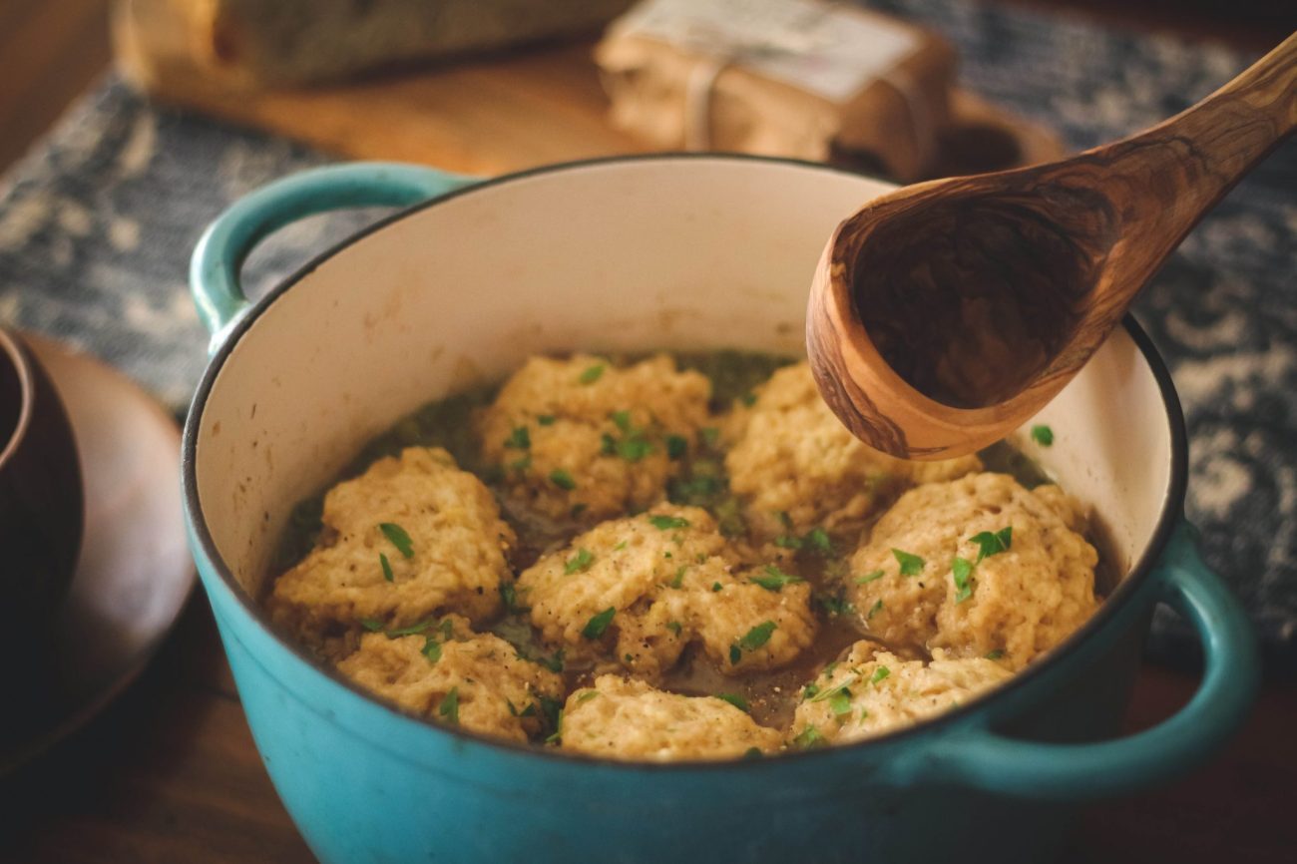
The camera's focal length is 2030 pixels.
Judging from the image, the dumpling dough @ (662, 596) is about 0.08 metres long.
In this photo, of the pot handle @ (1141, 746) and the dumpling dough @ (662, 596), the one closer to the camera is the pot handle.
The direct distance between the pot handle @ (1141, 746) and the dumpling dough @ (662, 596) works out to 0.15 metres.
